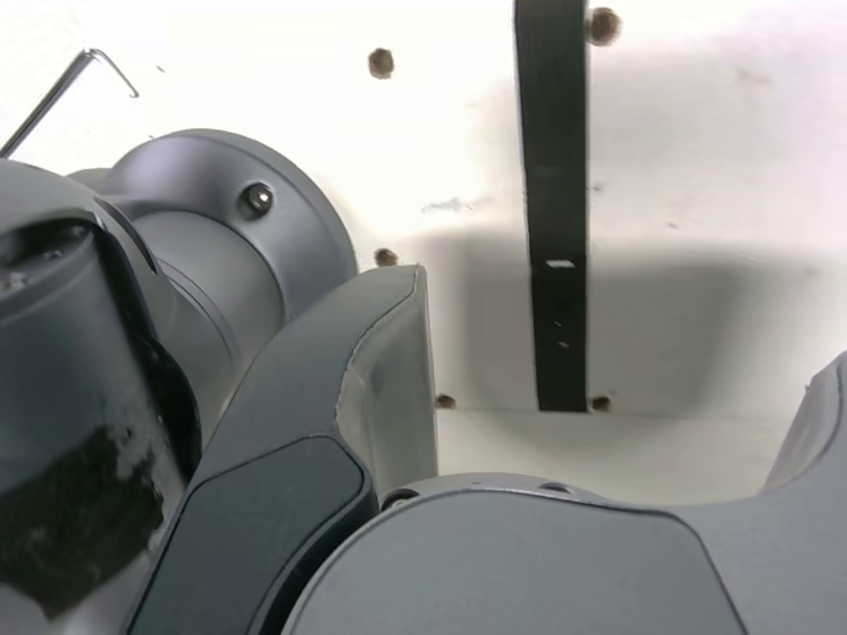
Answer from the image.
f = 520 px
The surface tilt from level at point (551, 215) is 0 deg.
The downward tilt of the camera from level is 56 deg.
